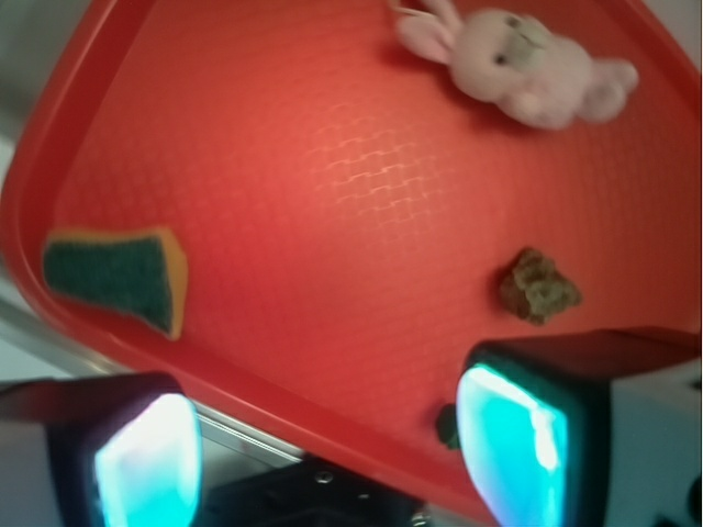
Input: How far do you reckon the surface at (148, 195) is from the surface at (364, 293)? Report lengths in metres. Answer in a sentence.
Output: The surface at (364, 293) lies at a distance from the surface at (148, 195) of about 0.110 m.
Input: How far is the surface at (367, 238) located from the surface at (144, 31)? Report lengths in metres. Answer in a sentence.
Output: The straight-line distance between the surface at (367, 238) and the surface at (144, 31) is 0.136 m.
Input: Quick sanity check: the surface at (367, 238) more than 0.3 m out from the camera? (yes/no)
Output: no
Input: Quick check: how far is the surface at (648, 36) from the surface at (90, 74)? Report lengths in metres. Answer in a sentence.
Output: A string stretched from the surface at (648, 36) to the surface at (90, 74) would measure 0.282 m.
Input: Check which of the surface at (144, 31) and the surface at (648, 36) is farther from the camera. Answer in a sentence.
Output: Of the two, the surface at (144, 31) and the surface at (648, 36), the farther is the surface at (648, 36).
